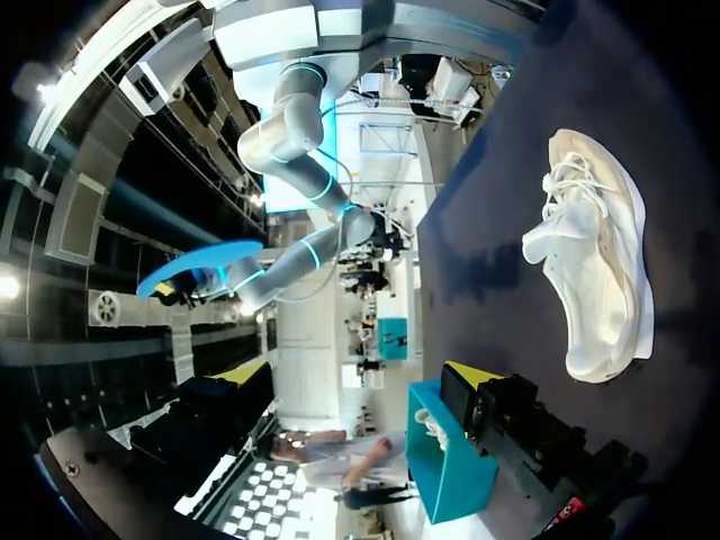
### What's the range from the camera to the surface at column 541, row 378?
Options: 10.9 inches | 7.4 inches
10.9 inches

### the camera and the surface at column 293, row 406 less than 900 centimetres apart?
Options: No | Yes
Yes

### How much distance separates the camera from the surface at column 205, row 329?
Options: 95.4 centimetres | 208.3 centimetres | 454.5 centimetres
454.5 centimetres

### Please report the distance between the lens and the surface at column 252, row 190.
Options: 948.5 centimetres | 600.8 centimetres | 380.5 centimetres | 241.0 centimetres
600.8 centimetres

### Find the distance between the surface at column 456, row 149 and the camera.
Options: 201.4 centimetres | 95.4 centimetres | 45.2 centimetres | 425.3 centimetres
201.4 centimetres

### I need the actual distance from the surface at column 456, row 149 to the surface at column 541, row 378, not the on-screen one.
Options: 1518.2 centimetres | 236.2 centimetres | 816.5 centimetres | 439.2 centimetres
236.2 centimetres

